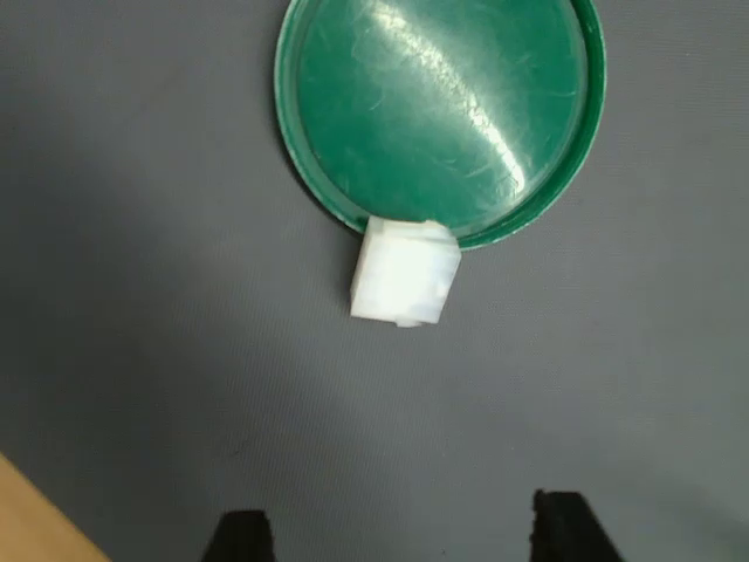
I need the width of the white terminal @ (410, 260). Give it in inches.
1.0in
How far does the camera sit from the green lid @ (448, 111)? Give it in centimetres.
19.2cm
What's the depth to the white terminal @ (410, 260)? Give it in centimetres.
18.5cm
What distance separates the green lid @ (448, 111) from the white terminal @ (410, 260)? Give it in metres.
0.042m
